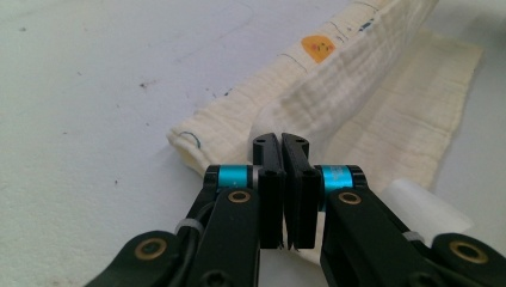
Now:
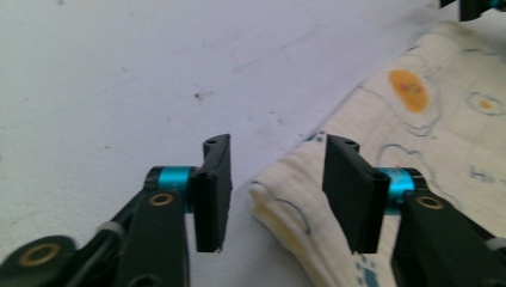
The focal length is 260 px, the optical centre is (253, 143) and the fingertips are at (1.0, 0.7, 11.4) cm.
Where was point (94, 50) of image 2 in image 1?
[53, 63]
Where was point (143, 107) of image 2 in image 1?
[96, 99]
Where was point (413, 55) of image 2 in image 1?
[327, 22]
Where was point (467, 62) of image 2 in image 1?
[378, 20]
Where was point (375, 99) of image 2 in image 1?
[287, 60]
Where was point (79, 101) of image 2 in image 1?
[40, 102]
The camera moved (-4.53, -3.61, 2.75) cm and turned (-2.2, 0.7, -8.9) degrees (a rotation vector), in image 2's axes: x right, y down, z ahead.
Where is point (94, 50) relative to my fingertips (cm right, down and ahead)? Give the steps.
Same point in image 1: (53, 63)
Lens distortion: small
Without the rotation = (53, 63) rotated by (2.2, -0.7, 8.9) degrees = (61, 20)
Shift in x = 61 - 94 = -33 px
Pixels from centre = 61 - 253 = -192 px
Depth = (focal length × move right - pixels from centre × move ahead) / shift = (260 × (-4.53) - (-192) × 2.75) / (-33) = (-1177.8 - (-528)) / (-33) = -649.8 / (-33) = 19.7 cm
Right of the camera = (x - centre x) × depth / focal length = (94 - 253) × 19.7 / 260 = -12.0 cm
Down from the camera = (y - centre y) × depth / focal length = (50 - 143) × 19.7 / 260 = -7.0 cm
From the fingertips = (right, down, depth) - fingertips = (-12.0, -7.0, 19.7) - (1.0, 0.7, 11.4) = (-13.0, -7.7, 8.3) cm
Would the fingertips close on that exact spot? no
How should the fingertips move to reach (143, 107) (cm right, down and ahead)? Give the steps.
Same point in image 1: (96, 99)
Lens distortion: small
Without the rotation = (96, 99) rotated by (2.2, -0.7, 8.9) degrees = (100, 64)
Shift in x = 100 - 143 = -43 px
Pixels from centre = 100 - 253 = -153 px
Depth = (focal length × move right - pixels from centre × move ahead) / shift = (260 × (-4.53) - (-153) × 2.75) / (-43) = (-1177.8 - (-420.75)) / (-43) = -757.05 / (-43) = 17.6 cm
Right of the camera = (x - centre x) × depth / focal length = (143 - 253) × 17.6 / 260 = -7.4 cm
Down from the camera = (y - centre y) × depth / focal length = (107 - 143) × 17.6 / 260 = -2.4 cm
From the fingertips = (right, down, depth) - fingertips = (-7.4, -2.4, 17.6) - (1.0, 0.7, 11.4) = (-8.4, -3.1, 6.2) cm
Would the fingertips close on that exact spot? no
